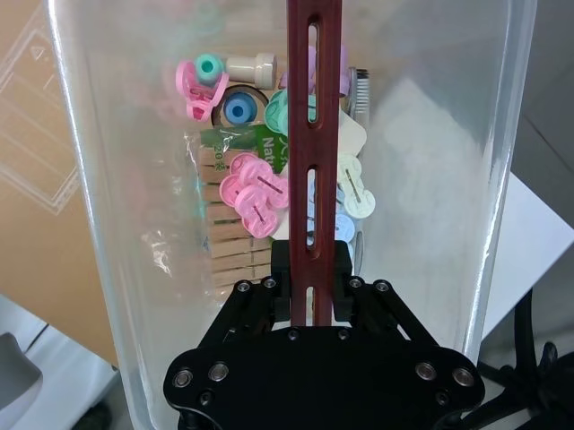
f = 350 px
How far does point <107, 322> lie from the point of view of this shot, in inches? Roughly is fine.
19 in.
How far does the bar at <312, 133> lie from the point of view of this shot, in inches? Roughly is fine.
6 in.
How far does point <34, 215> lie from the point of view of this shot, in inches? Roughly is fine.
17 in.
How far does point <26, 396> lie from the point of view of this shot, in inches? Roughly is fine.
19 in.
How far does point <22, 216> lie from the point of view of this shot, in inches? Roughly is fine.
17 in.
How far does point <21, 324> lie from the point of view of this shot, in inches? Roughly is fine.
23 in.
